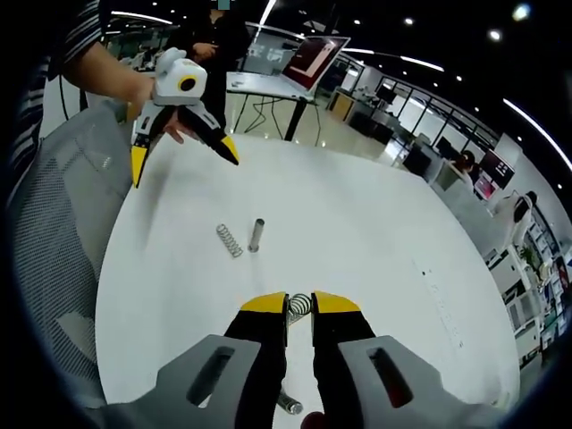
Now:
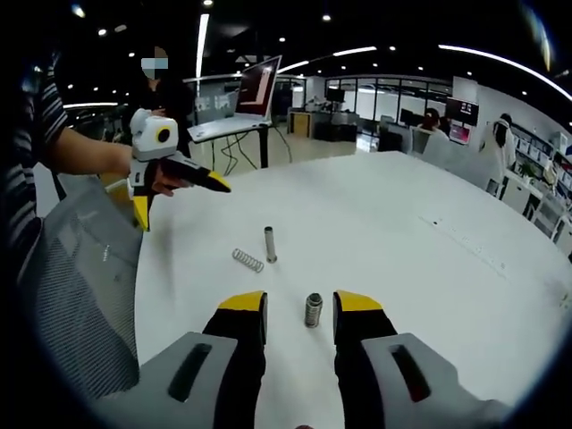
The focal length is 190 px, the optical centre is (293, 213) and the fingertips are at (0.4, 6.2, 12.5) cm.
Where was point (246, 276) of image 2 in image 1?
[223, 257]
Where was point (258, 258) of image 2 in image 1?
[240, 244]
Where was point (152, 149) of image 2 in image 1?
[171, 95]
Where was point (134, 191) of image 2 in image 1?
[136, 139]
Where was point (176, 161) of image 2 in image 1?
[194, 113]
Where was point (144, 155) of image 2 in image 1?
[161, 99]
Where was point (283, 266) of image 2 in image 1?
[262, 259]
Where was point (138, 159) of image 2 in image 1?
[154, 101]
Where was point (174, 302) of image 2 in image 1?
[144, 251]
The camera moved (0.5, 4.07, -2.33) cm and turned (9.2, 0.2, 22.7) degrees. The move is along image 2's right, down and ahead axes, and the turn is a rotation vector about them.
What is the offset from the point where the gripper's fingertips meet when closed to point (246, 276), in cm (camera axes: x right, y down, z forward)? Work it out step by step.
In image 1: (223, 257)
Lens distortion: small
Corrected for the turn = (223, 257) rotated by (-9.2, -0.2, -22.7) degrees = (248, 316)
Disparity in y = 316 - 276 = 40 px
Pixels from centre = 316 - 213 = 103 px
Depth = (focal length × move down - pixels from centre × move ahead) / disparity = (190 × 4.07 - 103 × (-2.33)) / 40 = (773.3 - (-239.99)) / 40 = 1013.29 / 40 = 25.3 cm
Right of the camera ≈ -6.6 cm
Down from the camera ≈ 9.0 cm
From the fingertips = (right, down, depth) - fingertips = (-6.6, 9.0, 25.3) - (0.4, 6.2, 12.5) = (-7.0, 2.8, 12.8) cm
Is that point where the fingertips would close? no
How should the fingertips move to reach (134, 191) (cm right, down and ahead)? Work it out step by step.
In image 1: (136, 139)
Lens distortion: too large to triangulate
Depth by eye ≈ 17.6 cm
Right of the camera ≈ -20.0 cm
Down from the camera ≈ -2.7 cm
From the fingertips = (right, down, depth) - fingertips = (-20.0, -2.7, 17.6) - (0.4, 6.2, 12.5) = (-20.4, -8.9, 5.1) cm
Is that point where the fingertips would close? no
